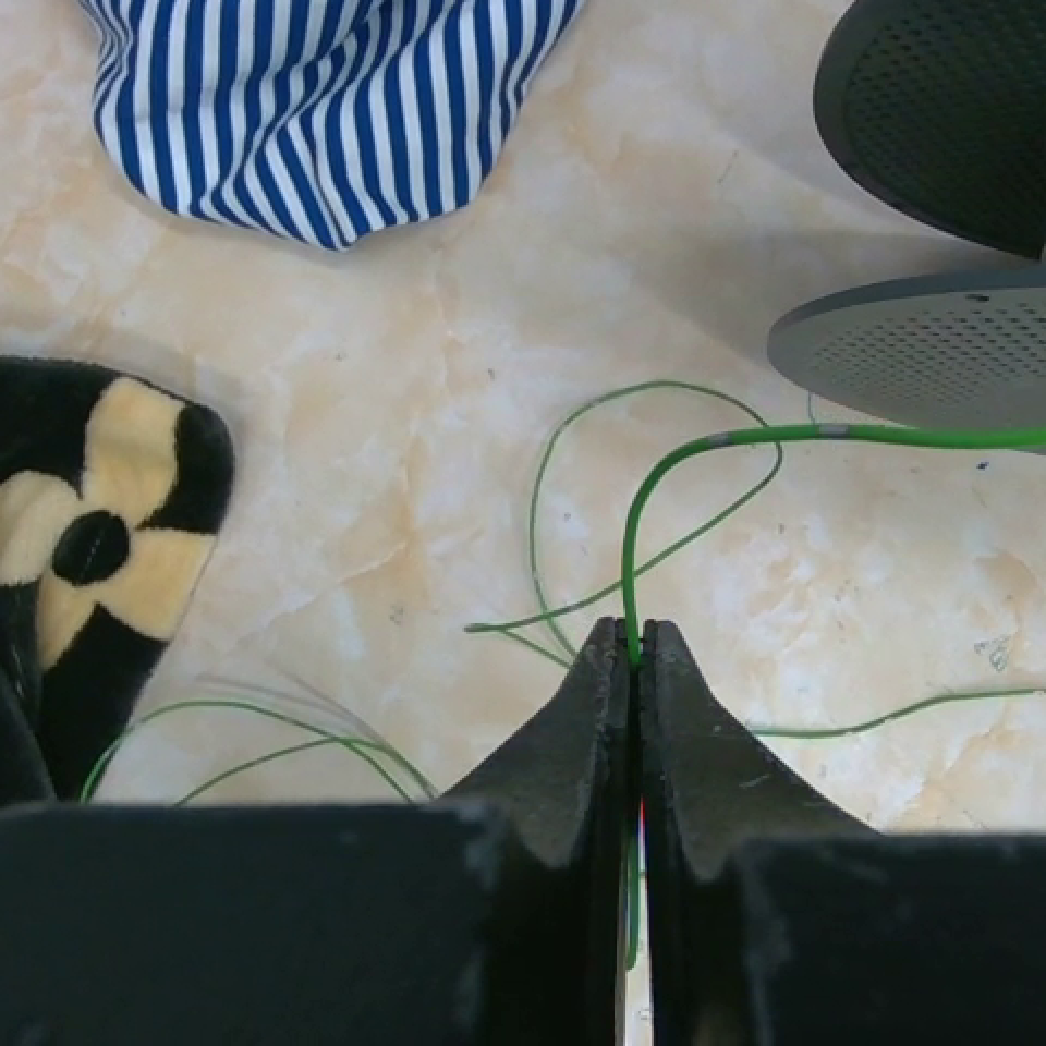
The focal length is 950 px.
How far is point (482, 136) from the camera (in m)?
0.30
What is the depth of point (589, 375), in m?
0.32
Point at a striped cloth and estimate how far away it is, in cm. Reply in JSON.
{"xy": [306, 118], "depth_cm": 28.7}
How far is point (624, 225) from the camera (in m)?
0.32
